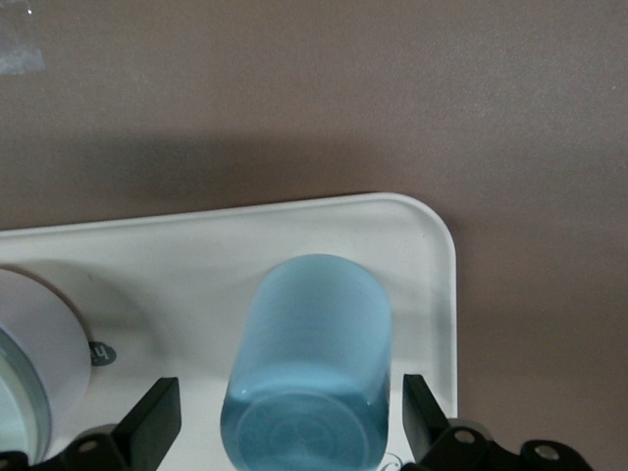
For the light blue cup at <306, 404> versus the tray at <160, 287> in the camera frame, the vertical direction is down.
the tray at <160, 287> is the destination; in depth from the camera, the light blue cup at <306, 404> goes farther
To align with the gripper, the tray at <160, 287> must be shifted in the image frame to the right.
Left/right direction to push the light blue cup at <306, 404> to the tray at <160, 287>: left.
